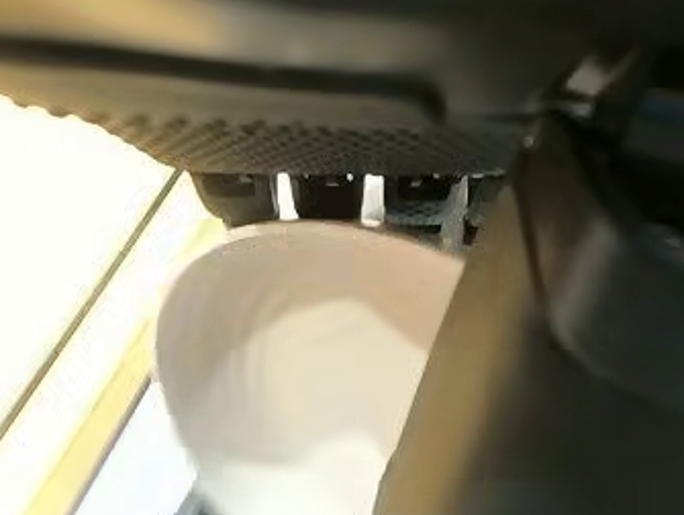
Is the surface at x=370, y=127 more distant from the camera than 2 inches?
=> Yes
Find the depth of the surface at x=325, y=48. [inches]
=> Close to 2.1 inches.
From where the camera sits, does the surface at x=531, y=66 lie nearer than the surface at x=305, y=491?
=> Yes
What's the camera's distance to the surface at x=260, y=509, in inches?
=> About 8.7 inches.
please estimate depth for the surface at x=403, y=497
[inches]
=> It's 2.8 inches away.
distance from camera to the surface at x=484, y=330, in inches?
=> Close to 2.3 inches.
